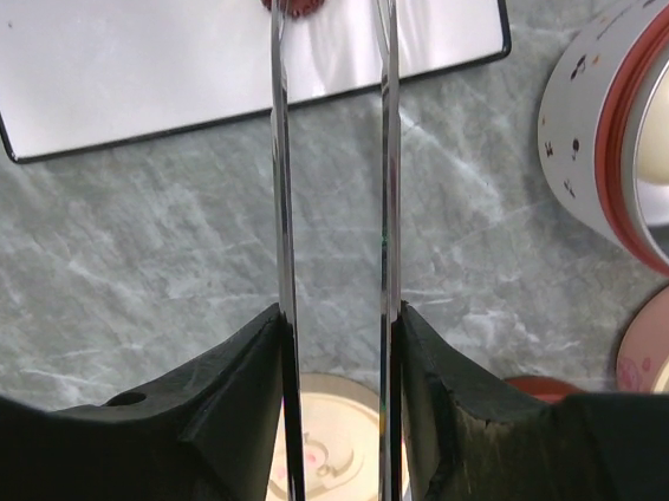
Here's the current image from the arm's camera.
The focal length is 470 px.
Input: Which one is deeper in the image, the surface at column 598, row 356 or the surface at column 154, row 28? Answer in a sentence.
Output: The surface at column 598, row 356 sits farther back.
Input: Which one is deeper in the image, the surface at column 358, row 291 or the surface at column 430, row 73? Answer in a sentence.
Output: The surface at column 358, row 291 sits farther back.
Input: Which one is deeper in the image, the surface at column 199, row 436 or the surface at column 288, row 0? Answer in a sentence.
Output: The surface at column 288, row 0 sits farther back.
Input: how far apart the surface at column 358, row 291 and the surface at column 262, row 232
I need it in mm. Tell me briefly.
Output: About 60 mm.
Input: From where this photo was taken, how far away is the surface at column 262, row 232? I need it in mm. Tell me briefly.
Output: Looks like 240 mm.
